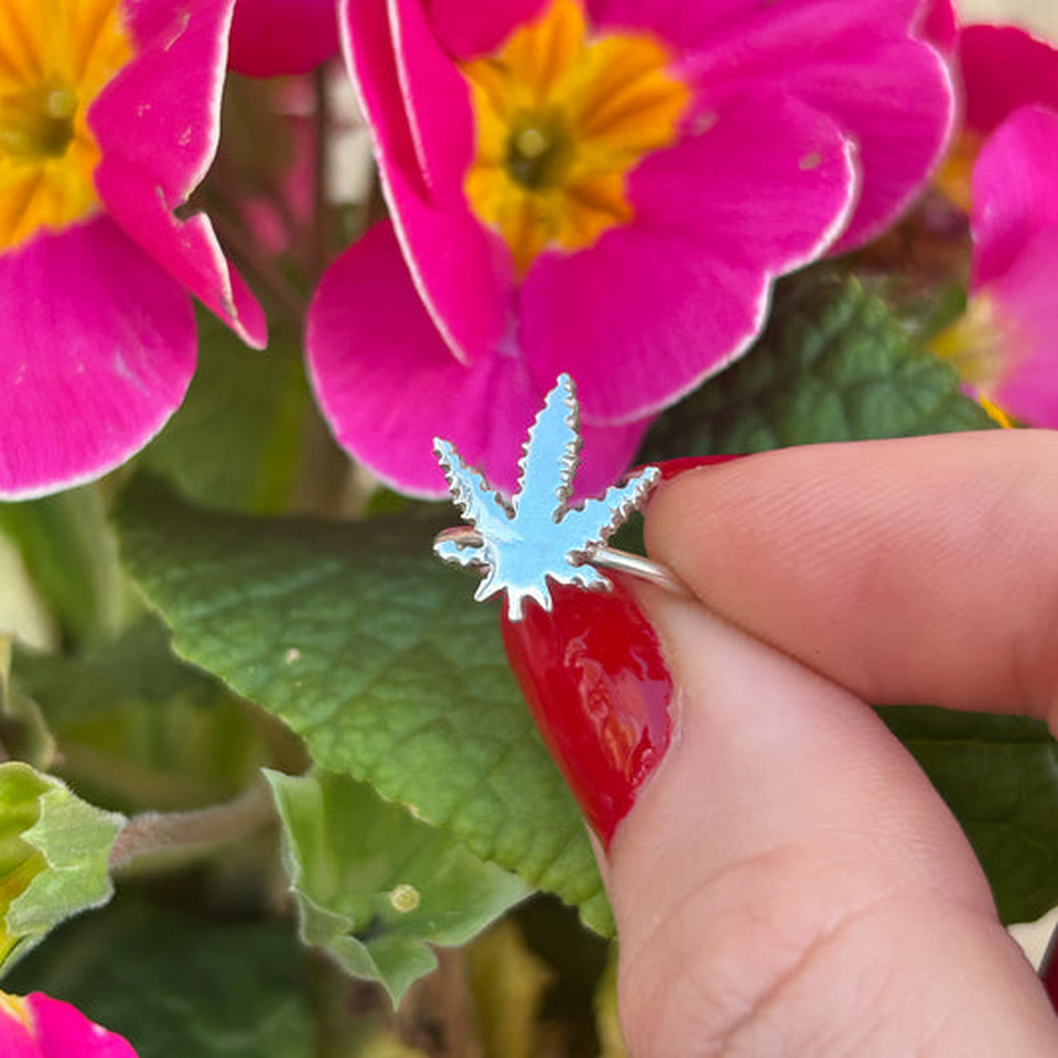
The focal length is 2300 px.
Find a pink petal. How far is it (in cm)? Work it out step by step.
Pixel: (423, 382)
Edge pixels: (312, 306), (590, 493)
Span in the image = sqrt((590 - 312)^2 + (493 - 306)^2) = 335 px
Real span ≈ 2.1 cm
Distance from the camera = focal length * real span / span in the image = 2300 * 2.1 / 335 = 14.4 cm
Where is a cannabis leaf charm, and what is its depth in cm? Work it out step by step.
Pixel: (536, 513)
Edge pixels: (477, 598), (578, 407)
Span in the image = sqrt((578 - 477)^2 + (598 - 407)^2) = 216 px
Real span ≈ 1.3 cm
Distance from the camera = focal length * real span / span in the image = 2300 * 1.3 / 216 = 13.8 cm
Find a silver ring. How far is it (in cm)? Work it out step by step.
Pixel: (590, 558)
Edge pixels: (441, 530), (691, 592)
Span in the image = sqrt((691 - 441)^2 + (592 - 530)^2) = 258 px
Real span ≈ 1.6 cm
Distance from the camera = focal length * real span / span in the image = 2300 * 1.6 / 258 = 14.3 cm
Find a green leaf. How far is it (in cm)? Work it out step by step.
Pixel: (368, 671)
Edge pixels: (133, 485), (610, 922)
Span in the image = sqrt((610 - 133)^2 + (922 - 485)^2) = 647 px
Real span ≈ 4.3 cm
Distance from the camera = focal length * real span / span in the image = 2300 * 4.3 / 647 = 15.3 cm
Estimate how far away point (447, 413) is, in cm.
14.8
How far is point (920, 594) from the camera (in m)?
0.152
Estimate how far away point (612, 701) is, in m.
0.143
